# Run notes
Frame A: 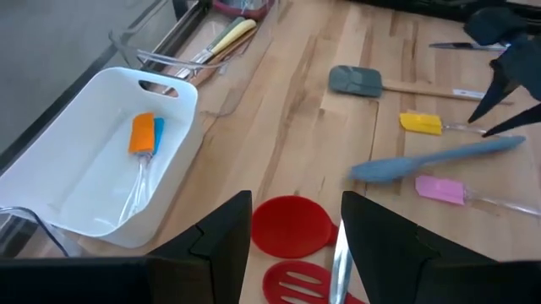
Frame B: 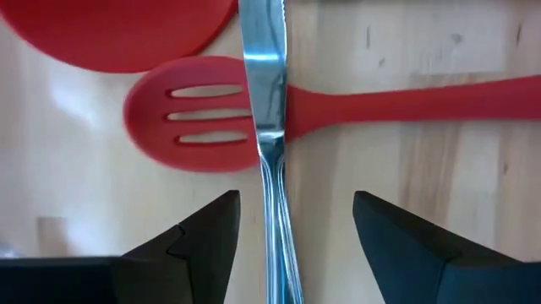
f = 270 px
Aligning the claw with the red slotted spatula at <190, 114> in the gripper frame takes 0.05m to the left and 0.03m up.
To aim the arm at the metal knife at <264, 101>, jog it 0.01m to the left and 0.04m up.
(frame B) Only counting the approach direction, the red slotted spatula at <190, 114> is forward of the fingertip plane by 0.04m.
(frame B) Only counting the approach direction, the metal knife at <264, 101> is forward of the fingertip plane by 0.02m.
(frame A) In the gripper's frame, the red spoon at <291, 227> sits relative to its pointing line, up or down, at 0.12m down.
